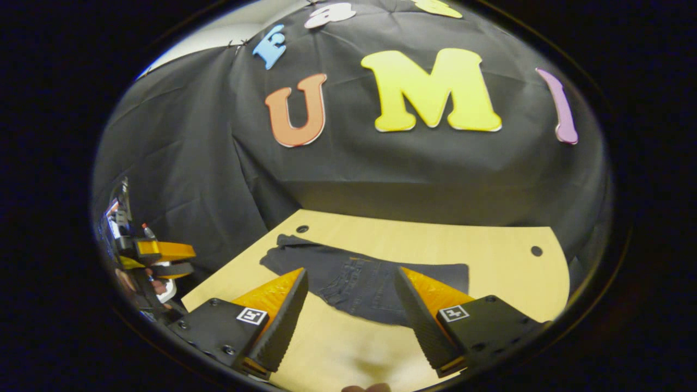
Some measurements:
Question: distance from camera to the surface at x=449, y=259 (cm)? A rough figure will do. Just the number.
Answer: 39

Question: distance from camera to the surface at x=399, y=151 (cm)? A rough figure will do. Just the number.
Answer: 48

Question: distance from camera to the surface at x=404, y=162 (cm)? A rough figure will do. Just the number.
Answer: 48

Question: distance from camera to the surface at x=433, y=287 (cm)? A rough figure will do. Just the number.
Answer: 10

Question: distance from camera to the surface at x=439, y=187 (cm)? A rough figure will do. Just the number.
Answer: 47

